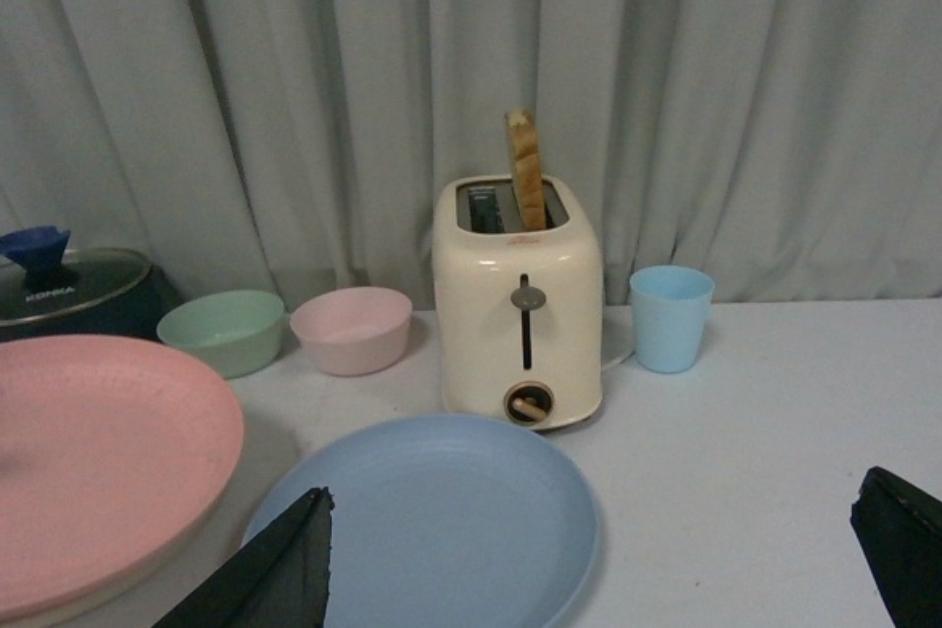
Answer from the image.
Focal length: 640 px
Would a line sliding down from the top of the photo reach the bread slice at pixel (527, 168) before the toaster at pixel (520, 301)?
yes

Trimming the image upward from its lower edge, which of the bread slice at pixel (527, 168) or the toaster at pixel (520, 301) is the last to be trimmed off?
the bread slice

